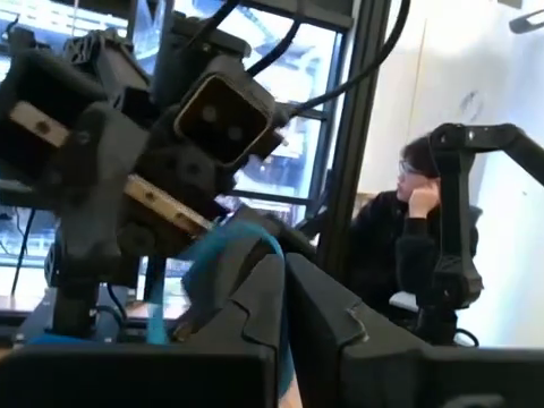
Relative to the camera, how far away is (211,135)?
0.21 meters

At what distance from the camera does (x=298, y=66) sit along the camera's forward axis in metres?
3.18

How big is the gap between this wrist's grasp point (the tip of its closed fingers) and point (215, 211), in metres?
0.11

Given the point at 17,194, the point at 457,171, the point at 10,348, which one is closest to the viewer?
the point at 10,348

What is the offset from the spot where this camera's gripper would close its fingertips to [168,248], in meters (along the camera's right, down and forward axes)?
(-0.064, 0.006, 0.102)

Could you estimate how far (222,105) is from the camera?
0.21 m

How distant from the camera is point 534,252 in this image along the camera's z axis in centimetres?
253.0

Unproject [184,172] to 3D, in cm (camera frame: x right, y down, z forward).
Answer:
(-5.1, -1.8, 21.0)

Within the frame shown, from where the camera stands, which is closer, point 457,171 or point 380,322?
point 380,322

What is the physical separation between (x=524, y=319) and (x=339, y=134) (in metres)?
2.70

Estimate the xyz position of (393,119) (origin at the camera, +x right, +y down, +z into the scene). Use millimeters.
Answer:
(816, -570, 2536)

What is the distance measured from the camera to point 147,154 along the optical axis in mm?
205

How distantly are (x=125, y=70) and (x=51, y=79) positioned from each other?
0.25 meters

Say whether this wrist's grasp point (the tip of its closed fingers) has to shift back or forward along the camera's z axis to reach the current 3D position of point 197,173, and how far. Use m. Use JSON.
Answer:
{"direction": "forward", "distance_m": 0.103}

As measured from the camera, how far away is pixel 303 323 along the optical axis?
0.267 ft

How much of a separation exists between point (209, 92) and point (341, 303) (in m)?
0.16

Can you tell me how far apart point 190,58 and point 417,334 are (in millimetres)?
625

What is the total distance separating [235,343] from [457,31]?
9.679ft

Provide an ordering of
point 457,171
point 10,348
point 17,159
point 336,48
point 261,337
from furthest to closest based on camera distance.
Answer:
point 336,48
point 457,171
point 10,348
point 17,159
point 261,337

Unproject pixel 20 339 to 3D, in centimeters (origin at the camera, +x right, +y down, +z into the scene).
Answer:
(-31.5, 17.0, 43.4)

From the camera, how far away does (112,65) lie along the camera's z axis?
39.4cm

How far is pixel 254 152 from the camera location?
0.732ft

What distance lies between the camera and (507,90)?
2.53 metres

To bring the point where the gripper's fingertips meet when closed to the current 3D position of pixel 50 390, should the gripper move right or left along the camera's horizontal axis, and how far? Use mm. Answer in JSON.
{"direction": "left", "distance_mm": 25}

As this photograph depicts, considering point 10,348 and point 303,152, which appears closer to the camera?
point 10,348

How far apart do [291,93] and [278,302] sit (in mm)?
3280

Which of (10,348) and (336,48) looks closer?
(10,348)
